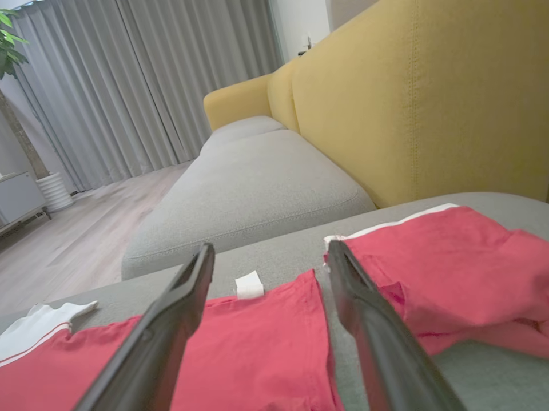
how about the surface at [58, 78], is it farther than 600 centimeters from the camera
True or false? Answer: False
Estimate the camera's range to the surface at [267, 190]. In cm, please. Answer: 62.3 centimeters
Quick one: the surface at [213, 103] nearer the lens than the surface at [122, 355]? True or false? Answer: False
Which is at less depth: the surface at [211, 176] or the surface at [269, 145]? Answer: The surface at [211, 176]
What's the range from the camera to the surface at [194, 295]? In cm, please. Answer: 8.2 centimeters
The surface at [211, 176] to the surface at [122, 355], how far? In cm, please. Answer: 80.4 centimeters
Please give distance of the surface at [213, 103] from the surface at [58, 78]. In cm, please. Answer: 196.7 centimeters
